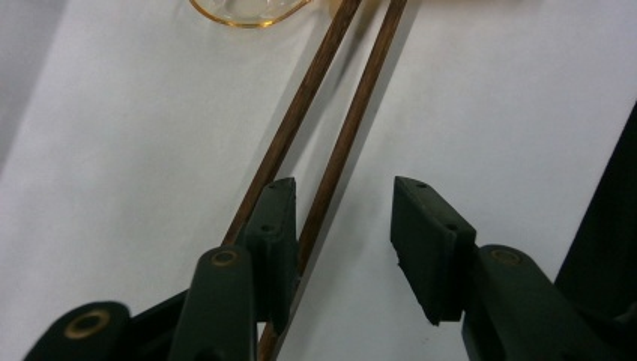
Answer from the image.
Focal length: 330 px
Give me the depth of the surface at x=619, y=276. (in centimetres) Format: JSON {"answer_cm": 12.3}
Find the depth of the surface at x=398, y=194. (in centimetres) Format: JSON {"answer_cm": 9.5}
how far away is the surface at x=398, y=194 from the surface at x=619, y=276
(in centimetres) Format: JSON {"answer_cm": 10.0}
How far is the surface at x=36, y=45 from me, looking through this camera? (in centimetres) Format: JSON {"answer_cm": 13.3}
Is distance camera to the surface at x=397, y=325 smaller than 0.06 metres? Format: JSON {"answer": false}
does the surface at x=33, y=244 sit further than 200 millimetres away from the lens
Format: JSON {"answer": false}
